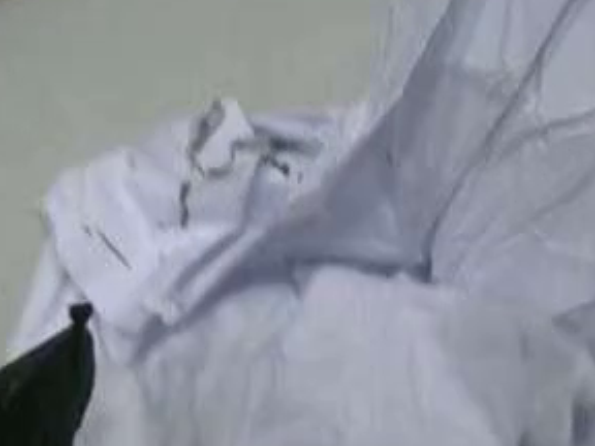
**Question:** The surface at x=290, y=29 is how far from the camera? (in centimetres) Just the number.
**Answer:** 28.6

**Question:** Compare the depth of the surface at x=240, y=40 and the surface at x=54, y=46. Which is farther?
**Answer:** surface at x=54, y=46

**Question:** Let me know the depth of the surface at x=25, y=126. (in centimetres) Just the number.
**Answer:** 33.0

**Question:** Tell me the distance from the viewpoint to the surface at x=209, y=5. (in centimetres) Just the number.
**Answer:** 32.2

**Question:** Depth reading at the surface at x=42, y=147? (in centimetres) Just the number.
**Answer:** 31.3

